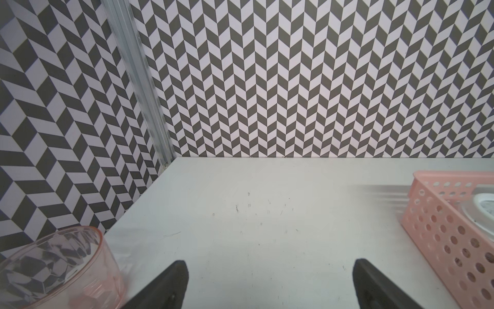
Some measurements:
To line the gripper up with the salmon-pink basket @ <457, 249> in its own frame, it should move 208mm to the right and 69mm down.
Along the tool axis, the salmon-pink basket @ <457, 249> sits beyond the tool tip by 62mm.
